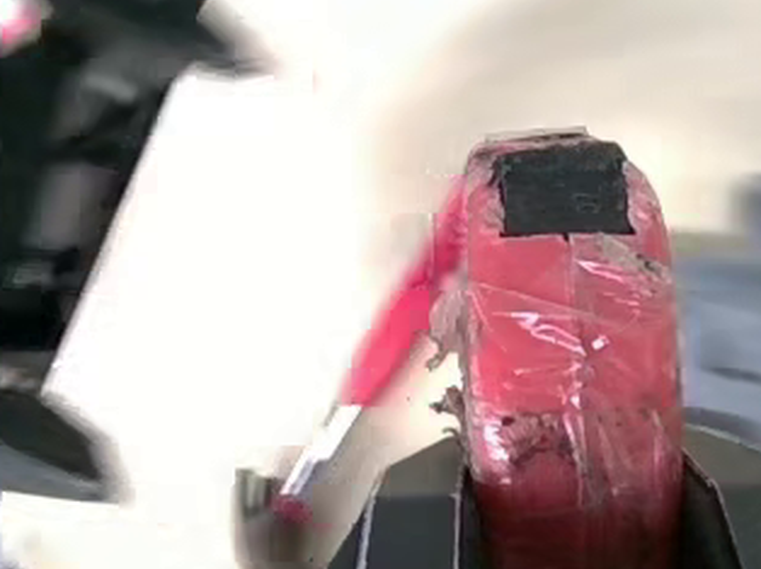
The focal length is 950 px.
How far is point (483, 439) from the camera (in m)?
0.079
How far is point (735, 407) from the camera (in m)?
0.224
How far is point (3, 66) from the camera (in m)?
0.199
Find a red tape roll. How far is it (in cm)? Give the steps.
Pixel: (558, 347)
Edge pixels: (464, 424), (680, 418)
Size in pixels = sqrt((680 - 464)^2 + (424 - 418)^2) = 216 px
Actual size: about 1.8 cm
Distance from the camera = focal length * actual size / size in pixels = 950 * 1.8 / 216 = 7.9 cm
